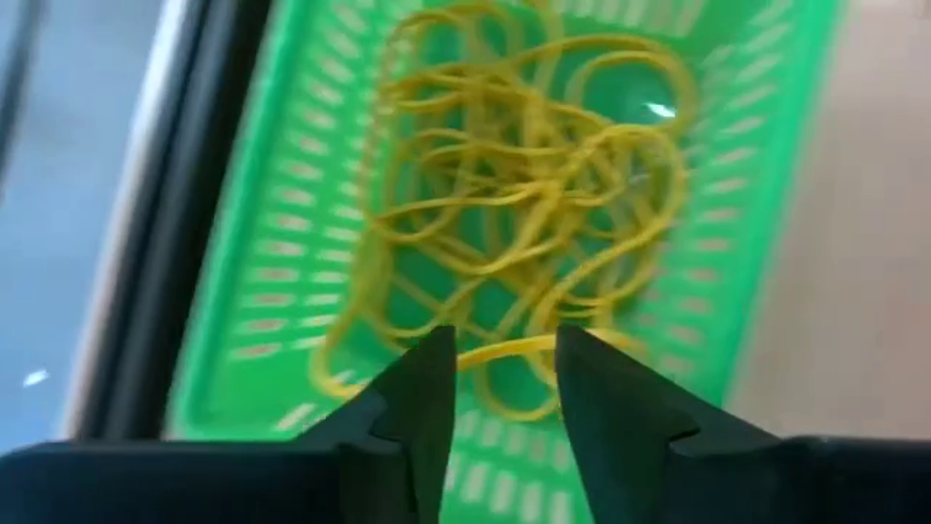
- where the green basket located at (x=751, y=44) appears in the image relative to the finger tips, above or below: above
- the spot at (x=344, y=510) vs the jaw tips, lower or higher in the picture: lower
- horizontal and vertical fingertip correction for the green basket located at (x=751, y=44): 5.9 centimeters to the right, 6.7 centimeters up
